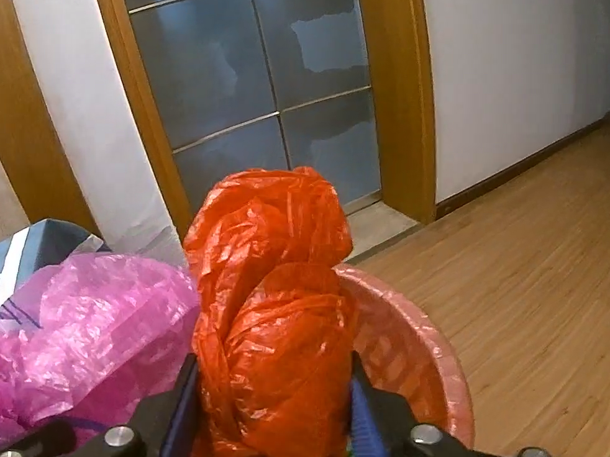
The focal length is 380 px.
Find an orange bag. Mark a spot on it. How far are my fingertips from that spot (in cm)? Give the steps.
Where the fingertips would meet: at (274, 375), depth ≈ 12.9 cm
Orange bag: at (272, 343), depth ≈ 9.9 cm
Forward = object depth − fingertip depth = 9.9 − 12.9 = -3.0 cm
Right of the fingertips ≈ -0.1 cm
Down from the fingertips ≈ -1.7 cm
Total distance = √(forward² + right² + down²) = √((-3.0)² + (-0.1)² + (-1.7)²) = 3.4 cm
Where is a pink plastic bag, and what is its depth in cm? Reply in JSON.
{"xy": [95, 334], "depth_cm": 15.4}
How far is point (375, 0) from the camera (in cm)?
112.6
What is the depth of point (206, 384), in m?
0.103
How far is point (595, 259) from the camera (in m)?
1.141
